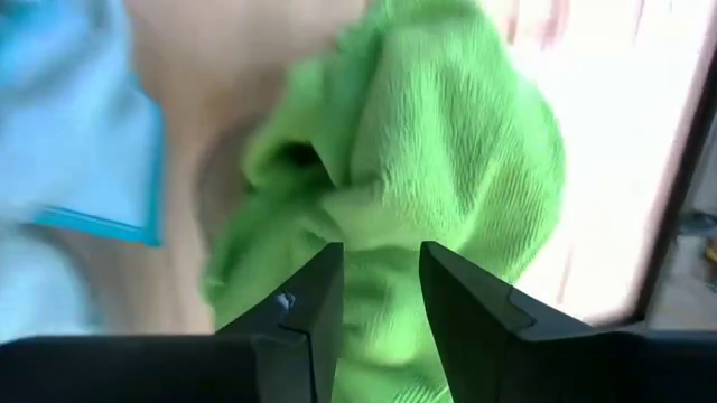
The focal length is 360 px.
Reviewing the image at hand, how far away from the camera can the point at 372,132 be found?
0.127m

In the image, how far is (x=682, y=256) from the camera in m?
0.442

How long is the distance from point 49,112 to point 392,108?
0.371 ft

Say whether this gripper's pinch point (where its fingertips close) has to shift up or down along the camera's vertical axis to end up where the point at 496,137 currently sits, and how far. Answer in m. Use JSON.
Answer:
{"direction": "up", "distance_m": 0.044}

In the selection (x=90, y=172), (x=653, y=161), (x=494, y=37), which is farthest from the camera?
(x=653, y=161)

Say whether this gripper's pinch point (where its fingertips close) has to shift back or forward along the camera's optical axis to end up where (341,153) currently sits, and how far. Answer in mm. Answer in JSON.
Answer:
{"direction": "forward", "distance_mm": 29}

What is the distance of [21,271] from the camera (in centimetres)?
12.3

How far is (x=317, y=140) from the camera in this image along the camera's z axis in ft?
0.471

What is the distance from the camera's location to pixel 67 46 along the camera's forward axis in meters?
0.133

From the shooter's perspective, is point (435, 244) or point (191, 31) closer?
point (435, 244)

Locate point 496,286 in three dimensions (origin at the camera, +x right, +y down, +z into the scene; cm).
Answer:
(3.0, 1.8, 7.8)

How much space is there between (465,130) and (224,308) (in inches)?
5.11

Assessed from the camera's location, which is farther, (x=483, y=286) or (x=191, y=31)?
(x=191, y=31)

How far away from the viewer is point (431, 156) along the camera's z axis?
0.133 metres

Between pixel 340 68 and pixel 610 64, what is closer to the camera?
pixel 340 68

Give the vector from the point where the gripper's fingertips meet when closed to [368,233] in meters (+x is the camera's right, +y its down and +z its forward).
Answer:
(-0.006, -0.006, 0.027)

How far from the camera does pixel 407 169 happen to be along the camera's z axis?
127mm

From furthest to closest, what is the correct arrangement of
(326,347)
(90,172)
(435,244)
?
(90,172) > (435,244) > (326,347)

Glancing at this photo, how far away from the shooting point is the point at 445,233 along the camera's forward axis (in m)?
0.144

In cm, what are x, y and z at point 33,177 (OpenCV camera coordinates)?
(-9.9, -0.7, 11.0)

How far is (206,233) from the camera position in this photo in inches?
9.80

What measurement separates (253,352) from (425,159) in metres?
0.107

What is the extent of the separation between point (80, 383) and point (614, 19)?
42.6 cm

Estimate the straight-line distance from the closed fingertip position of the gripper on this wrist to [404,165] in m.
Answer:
0.036

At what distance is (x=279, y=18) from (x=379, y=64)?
0.395 feet

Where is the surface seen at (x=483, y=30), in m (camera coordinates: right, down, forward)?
(0.053, -0.071, 0.152)
